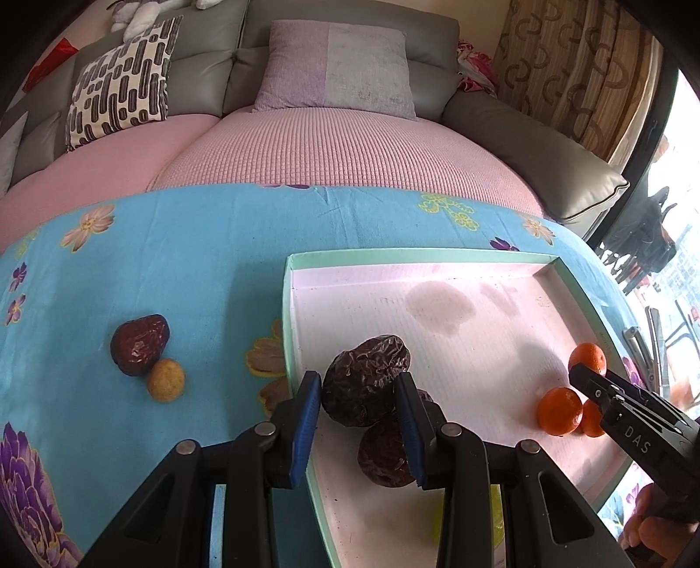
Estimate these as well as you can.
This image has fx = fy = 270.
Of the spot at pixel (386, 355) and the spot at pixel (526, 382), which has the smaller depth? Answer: spot at pixel (386, 355)
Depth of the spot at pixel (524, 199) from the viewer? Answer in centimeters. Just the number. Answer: 41.2
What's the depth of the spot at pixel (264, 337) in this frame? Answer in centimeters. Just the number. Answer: 15.9
